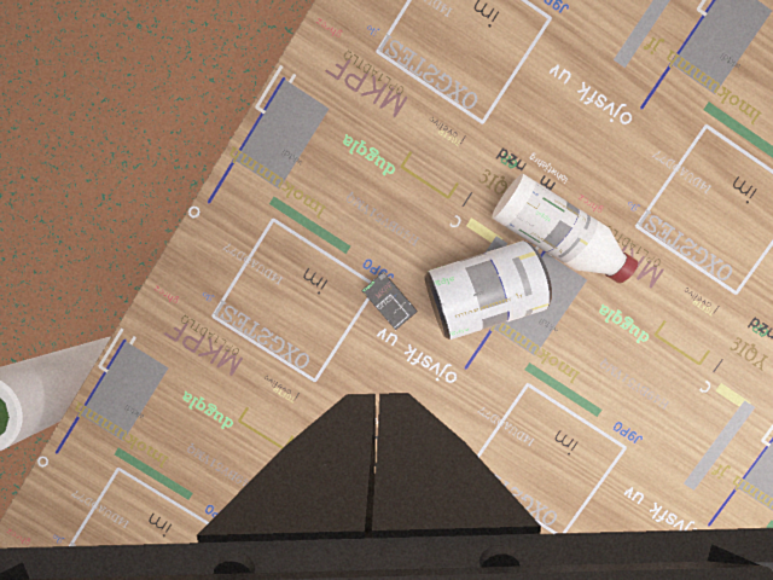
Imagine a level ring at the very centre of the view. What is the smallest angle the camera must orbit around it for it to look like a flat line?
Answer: 86°
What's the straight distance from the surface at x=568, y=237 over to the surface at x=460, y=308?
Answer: 130 mm
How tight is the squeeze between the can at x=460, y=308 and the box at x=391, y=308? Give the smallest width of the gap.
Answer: 17 mm
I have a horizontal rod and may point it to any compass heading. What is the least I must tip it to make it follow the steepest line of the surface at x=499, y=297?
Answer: 9°
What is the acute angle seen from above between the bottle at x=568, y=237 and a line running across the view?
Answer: 31°
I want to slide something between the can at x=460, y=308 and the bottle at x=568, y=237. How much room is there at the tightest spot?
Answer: 6 mm
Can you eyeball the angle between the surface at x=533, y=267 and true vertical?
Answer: 71°
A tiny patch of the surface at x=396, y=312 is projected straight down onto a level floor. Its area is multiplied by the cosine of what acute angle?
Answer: 0°
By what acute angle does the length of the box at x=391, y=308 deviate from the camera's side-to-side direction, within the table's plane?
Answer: 49°
